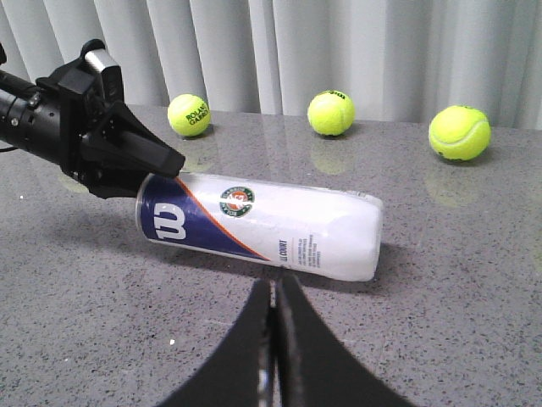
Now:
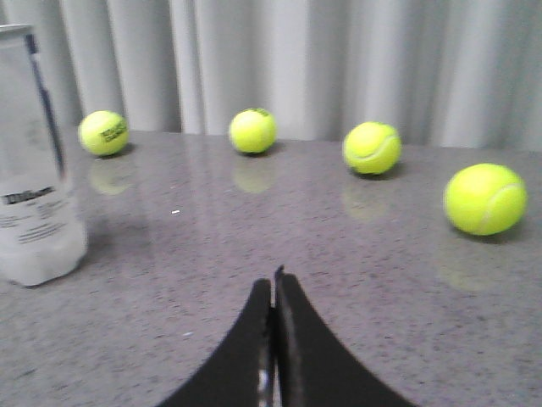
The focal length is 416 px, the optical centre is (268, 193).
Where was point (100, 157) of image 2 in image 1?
[186, 138]
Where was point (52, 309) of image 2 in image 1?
[159, 283]
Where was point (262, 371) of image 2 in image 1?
on the gripper
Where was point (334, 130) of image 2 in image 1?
[415, 111]
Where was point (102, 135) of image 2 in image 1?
[187, 117]
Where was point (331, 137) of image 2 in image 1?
[413, 118]
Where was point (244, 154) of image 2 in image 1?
[323, 136]
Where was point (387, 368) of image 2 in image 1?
[483, 364]
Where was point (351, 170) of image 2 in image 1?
[437, 155]
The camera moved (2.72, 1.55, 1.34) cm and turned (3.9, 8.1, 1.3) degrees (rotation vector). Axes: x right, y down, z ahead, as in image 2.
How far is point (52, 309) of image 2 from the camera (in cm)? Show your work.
Match in image 1: (159, 283)
Lens distortion: small
Corrected for the turn = (159, 283) rotated by (-3.9, -8.1, -1.3) degrees = (93, 322)
Disparity in x = 93 - 52 = 41 px
Pixels from centre = 93 - 268 = -175 px
Depth = (focal length * move right - pixels from centre * move ahead) / disparity = (416 * 2.72 - (-175) * 1.34) / 41 = (1131.52 - (-234.5)) / 41 = 1366.02 / 41 = 33.3 cm
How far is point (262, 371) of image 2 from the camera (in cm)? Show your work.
Match in image 1: it moves with the camera, so can't triangulate
Depth: about 7.3 cm
